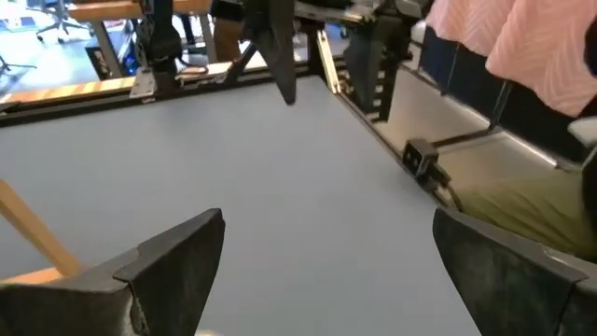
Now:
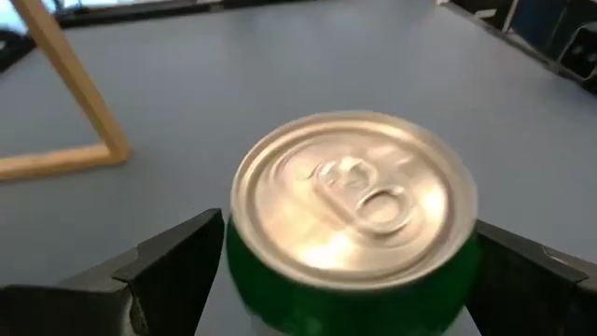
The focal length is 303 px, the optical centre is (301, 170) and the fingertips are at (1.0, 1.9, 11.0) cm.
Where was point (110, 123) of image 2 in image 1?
[57, 249]
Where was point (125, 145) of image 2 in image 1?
[74, 263]
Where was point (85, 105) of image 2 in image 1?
[32, 239]
